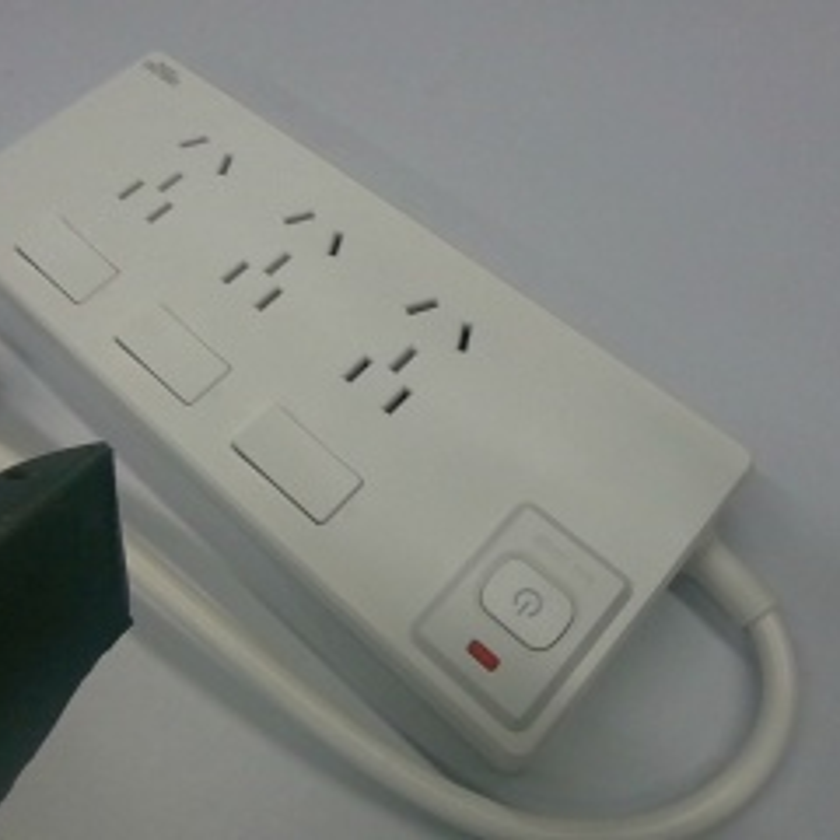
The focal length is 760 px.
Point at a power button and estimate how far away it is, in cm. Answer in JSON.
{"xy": [526, 603], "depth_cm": 15.1}
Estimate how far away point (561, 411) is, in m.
0.173
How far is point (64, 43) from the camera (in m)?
0.278
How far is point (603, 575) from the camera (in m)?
0.154
